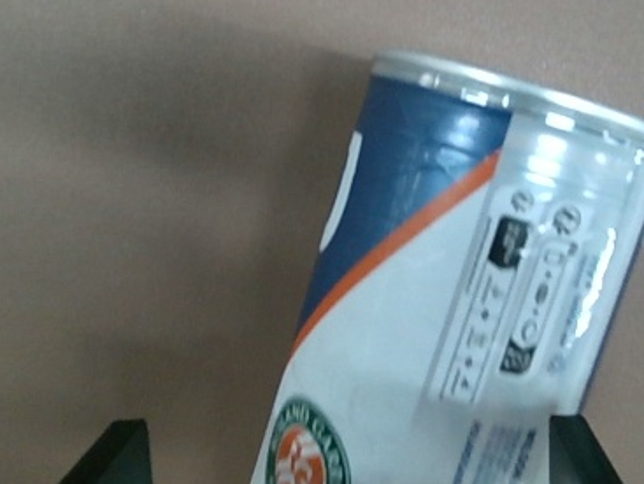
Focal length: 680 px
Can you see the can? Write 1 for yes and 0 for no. 1
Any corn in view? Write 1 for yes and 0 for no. 0
